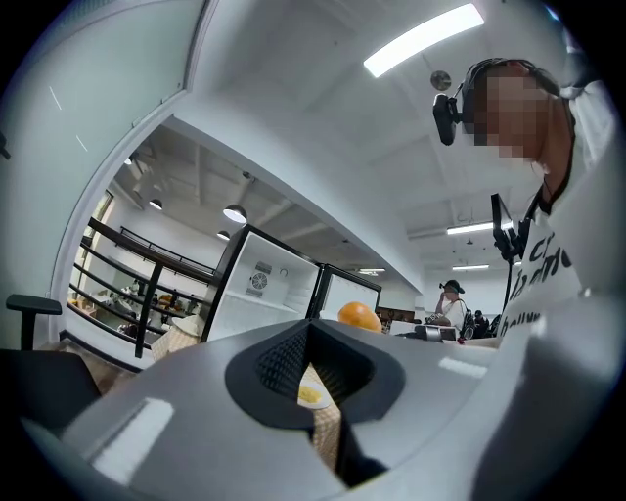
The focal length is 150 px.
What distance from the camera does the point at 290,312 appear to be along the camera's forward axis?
28.58 inches

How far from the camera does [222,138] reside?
1.14 m

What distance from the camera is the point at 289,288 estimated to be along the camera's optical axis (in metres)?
0.84

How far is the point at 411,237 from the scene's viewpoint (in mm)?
3837

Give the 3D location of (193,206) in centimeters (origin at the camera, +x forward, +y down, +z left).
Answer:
(410.1, -142.7, 393.2)

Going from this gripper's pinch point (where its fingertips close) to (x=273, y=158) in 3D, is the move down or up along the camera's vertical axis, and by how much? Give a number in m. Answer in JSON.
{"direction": "up", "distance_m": 1.087}

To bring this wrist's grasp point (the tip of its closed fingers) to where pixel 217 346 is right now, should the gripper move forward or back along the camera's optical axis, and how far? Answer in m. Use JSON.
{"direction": "back", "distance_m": 0.048}

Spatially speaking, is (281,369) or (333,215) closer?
(281,369)

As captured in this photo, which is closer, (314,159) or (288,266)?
(288,266)

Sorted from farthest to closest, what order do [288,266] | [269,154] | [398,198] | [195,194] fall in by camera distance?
[195,194] → [398,198] → [269,154] → [288,266]

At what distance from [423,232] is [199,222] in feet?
23.25

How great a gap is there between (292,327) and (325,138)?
2757mm

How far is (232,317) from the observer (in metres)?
0.63

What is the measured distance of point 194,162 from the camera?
265.2 cm

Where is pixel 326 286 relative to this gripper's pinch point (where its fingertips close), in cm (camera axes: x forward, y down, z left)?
(56.5, 11.9, -6.6)

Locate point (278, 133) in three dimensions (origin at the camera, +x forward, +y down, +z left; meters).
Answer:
(1.570, -1.471, 0.405)

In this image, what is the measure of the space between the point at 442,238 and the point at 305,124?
14.528 ft

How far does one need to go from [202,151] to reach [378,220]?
4.03 meters

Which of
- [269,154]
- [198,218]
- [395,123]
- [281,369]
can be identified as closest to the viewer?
[281,369]

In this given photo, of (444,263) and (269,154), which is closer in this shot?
(269,154)

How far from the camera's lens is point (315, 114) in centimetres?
196.6

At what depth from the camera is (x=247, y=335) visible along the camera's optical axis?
0.257 ft

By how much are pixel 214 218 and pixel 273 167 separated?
4131 mm

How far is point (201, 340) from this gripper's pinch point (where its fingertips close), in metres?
0.53

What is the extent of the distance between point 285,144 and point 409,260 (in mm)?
4178

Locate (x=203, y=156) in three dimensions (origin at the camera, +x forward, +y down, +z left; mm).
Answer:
(2570, -2106, 2395)

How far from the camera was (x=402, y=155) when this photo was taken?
2.17 m
